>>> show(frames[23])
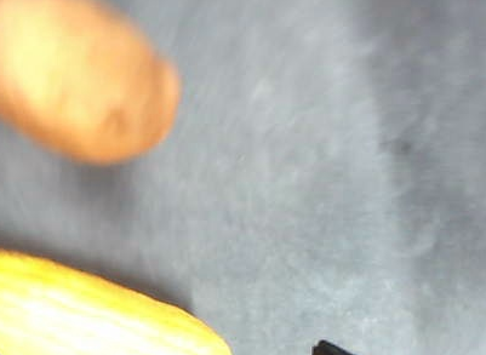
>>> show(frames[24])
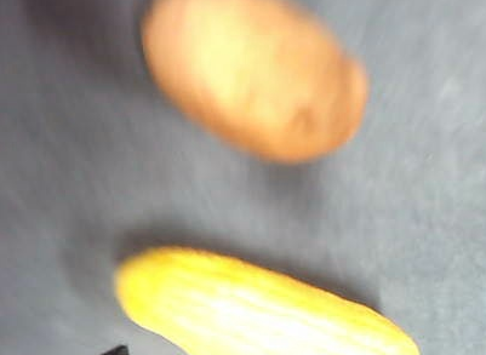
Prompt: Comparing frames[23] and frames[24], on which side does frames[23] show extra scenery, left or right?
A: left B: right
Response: B

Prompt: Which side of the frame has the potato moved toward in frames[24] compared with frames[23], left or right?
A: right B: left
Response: A

